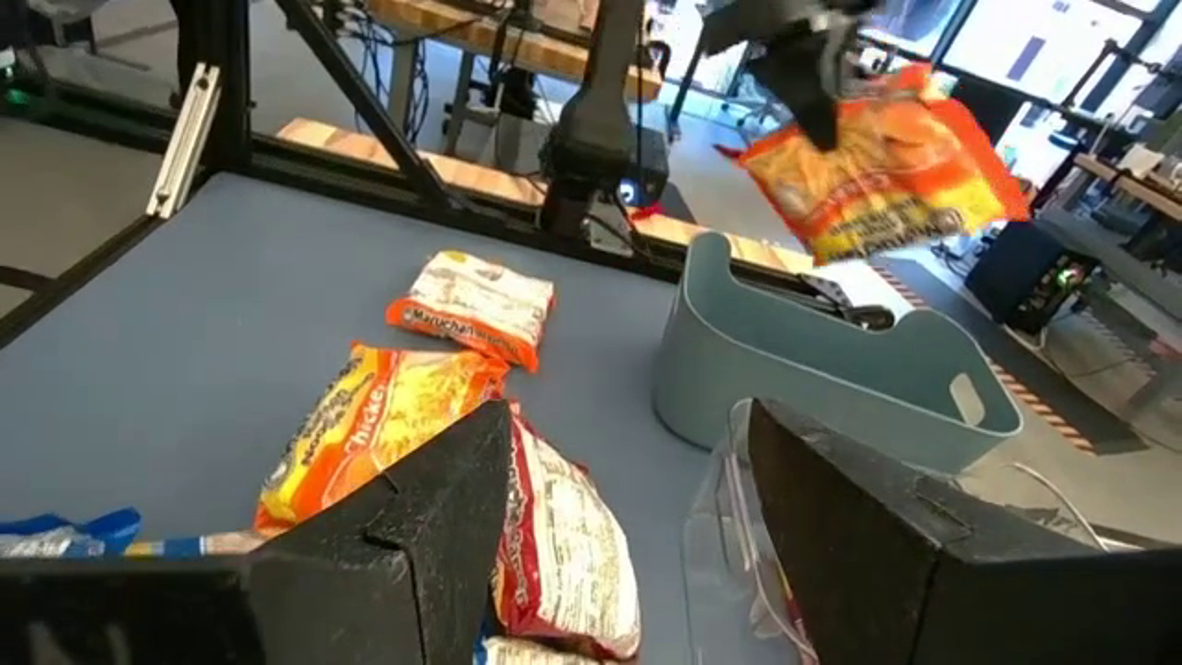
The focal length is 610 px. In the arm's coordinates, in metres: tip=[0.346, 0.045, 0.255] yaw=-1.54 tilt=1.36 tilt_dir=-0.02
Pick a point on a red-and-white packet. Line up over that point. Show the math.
Red-and-white packet: pixel (562, 536)
Going straight down, the gripper lands: below the picture
Offset right in the picture ≈ 0.024 m
Offset up in the picture ≈ 0.114 m
Picture right, in the arm's axes = (cos(yaw), sin(yaw)) = (cos(-1.54), sin(-1.54)) = (0.031, -1.000)
Picture up, in the arm's axes = (-sin(yaw), cos(yaw)) = (1.000, 0.031)
Move = offset right × picture right + offset up × picture up = 0.024 × (0.031, -1.000) + 0.114 × (1.000, 0.031) = (0.115, -0.020) m
New position = tip + move = (0.346, 0.045) + (0.115, -0.020) = (0.461, 0.025) m
Length of the move = √(0.115² + (-0.020)²) = 0.117 m
Lined up to begin with (within 0.02 m)? 0.117 ≥ 0.02, so no
